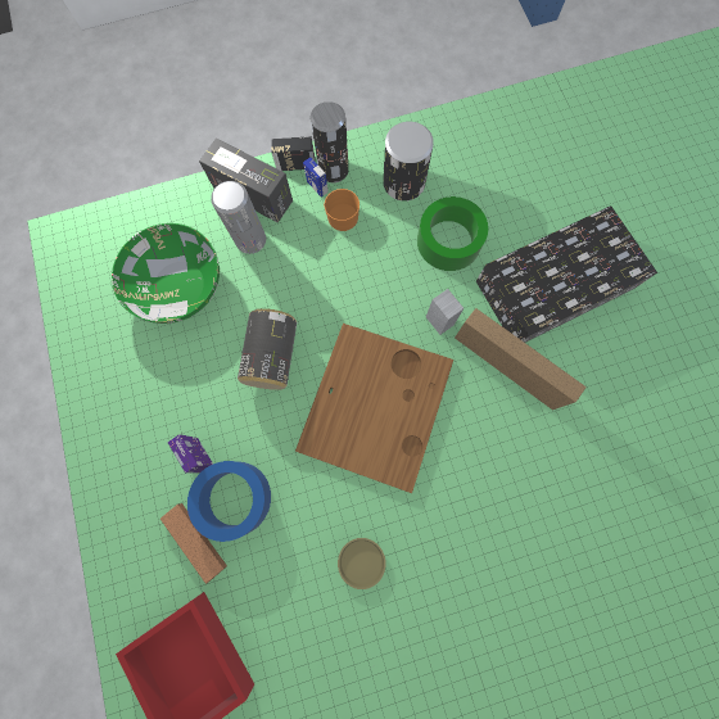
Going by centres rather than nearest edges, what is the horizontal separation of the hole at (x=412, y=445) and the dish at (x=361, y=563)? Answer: Approximately 18.1 centimeters
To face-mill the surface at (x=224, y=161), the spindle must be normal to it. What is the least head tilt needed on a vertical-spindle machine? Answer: Approximately 0°
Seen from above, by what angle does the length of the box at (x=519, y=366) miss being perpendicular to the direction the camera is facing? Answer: Approximately 39°
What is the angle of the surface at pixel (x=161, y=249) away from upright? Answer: Approximately 46°
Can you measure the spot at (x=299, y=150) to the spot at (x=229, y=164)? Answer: Approximately 12.0 centimeters
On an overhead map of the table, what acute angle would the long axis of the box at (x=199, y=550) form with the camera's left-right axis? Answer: Approximately 50°
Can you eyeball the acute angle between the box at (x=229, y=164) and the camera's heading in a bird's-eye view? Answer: Approximately 56°
